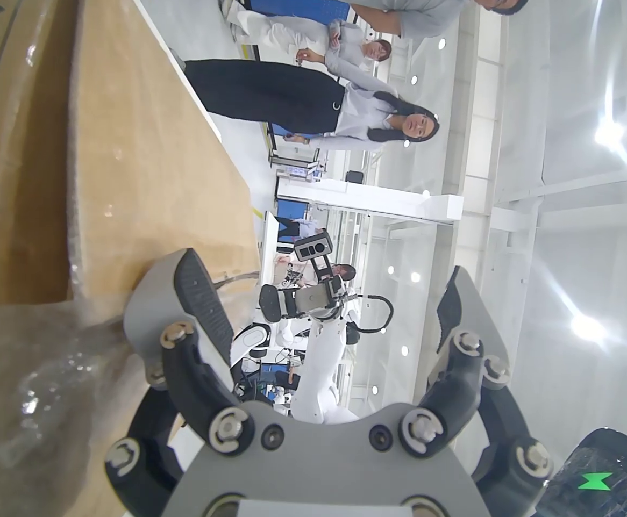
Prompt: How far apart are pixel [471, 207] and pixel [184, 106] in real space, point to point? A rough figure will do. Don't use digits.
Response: eighteen feet

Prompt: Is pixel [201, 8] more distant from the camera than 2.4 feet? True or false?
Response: true

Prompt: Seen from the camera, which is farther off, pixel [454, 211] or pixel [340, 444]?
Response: pixel [454, 211]

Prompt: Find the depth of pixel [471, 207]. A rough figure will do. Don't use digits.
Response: fifteen feet

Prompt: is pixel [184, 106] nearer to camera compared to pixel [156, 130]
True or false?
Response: false

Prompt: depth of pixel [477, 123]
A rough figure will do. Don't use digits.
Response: fourteen feet

